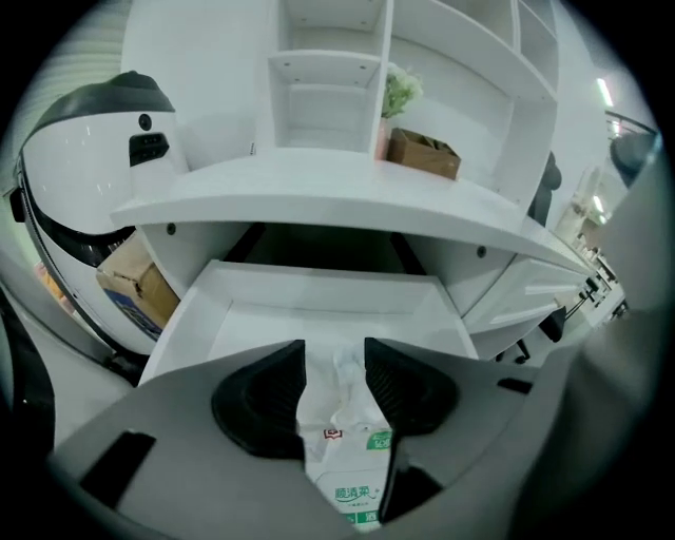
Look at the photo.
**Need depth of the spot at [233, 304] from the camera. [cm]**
~23.8cm

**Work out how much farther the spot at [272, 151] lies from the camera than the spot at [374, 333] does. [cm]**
~10.9cm

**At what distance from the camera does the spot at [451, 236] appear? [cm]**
~8.8cm

